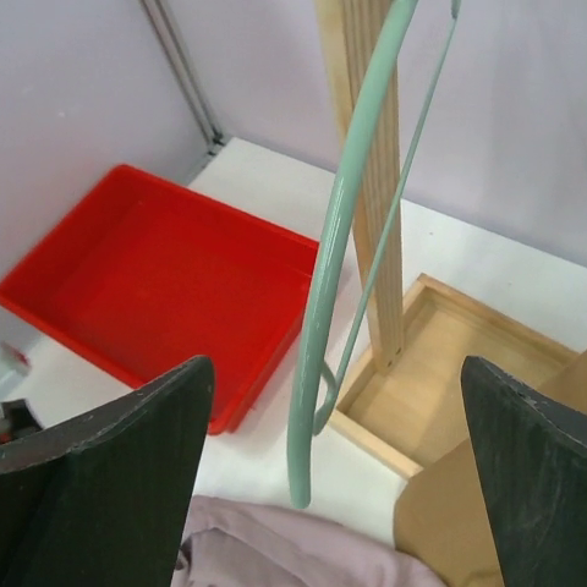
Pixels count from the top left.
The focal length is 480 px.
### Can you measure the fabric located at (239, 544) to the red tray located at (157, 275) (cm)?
~43.2 cm

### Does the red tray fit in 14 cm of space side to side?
no

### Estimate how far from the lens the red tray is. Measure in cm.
~76.6 cm

